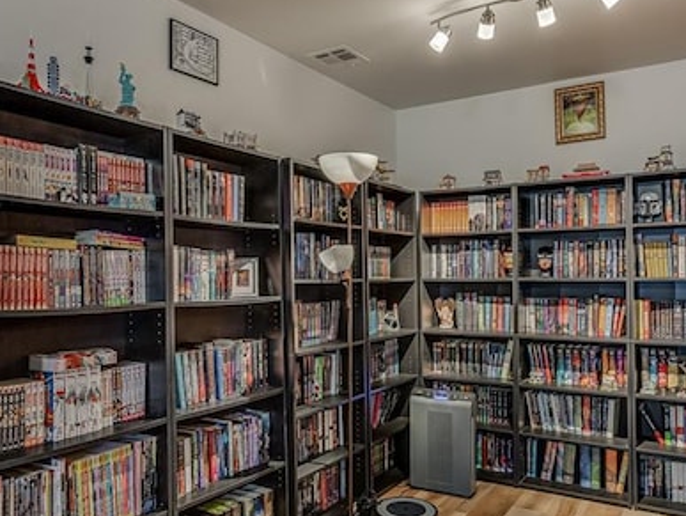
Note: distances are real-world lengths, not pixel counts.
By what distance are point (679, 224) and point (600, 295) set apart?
655mm

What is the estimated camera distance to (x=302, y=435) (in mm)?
2945

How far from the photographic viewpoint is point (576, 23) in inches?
108

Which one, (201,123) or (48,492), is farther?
(201,123)

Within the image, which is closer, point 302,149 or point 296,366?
point 296,366

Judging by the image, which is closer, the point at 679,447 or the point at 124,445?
the point at 124,445

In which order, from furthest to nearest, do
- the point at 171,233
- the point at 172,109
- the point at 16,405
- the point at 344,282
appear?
the point at 344,282, the point at 172,109, the point at 171,233, the point at 16,405

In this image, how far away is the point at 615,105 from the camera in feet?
11.2

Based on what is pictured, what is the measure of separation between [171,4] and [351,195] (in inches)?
46.6

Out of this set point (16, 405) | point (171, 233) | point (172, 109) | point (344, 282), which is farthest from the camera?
point (344, 282)

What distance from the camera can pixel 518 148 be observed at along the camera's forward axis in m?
3.78

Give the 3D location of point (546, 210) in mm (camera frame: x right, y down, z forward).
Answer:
(1260, -295, 3431)

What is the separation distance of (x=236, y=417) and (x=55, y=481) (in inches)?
33.1

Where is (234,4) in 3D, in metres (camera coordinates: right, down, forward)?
(-0.48, -1.15, 2.72)

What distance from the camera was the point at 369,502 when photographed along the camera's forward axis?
10.4ft

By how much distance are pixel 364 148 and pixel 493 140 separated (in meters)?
0.89

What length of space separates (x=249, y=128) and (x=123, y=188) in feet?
3.21

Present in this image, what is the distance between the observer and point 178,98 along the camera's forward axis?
2697 millimetres

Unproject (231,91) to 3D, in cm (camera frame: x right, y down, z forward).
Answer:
(-54, -83, 298)

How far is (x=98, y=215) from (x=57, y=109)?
0.39 metres

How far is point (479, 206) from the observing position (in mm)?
3666

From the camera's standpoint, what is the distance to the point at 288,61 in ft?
10.9

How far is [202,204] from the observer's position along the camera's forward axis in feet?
8.23
